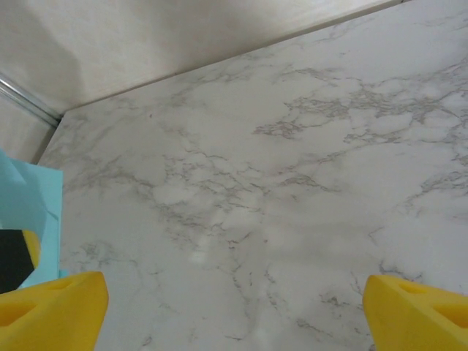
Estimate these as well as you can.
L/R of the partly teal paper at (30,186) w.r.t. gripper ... Left.
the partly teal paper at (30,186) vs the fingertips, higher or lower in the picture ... Higher.
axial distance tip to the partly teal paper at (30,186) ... 18 centimetres.
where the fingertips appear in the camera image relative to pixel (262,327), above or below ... Above.
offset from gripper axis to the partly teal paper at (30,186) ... Left by 20 centimetres; down by 5 centimetres.
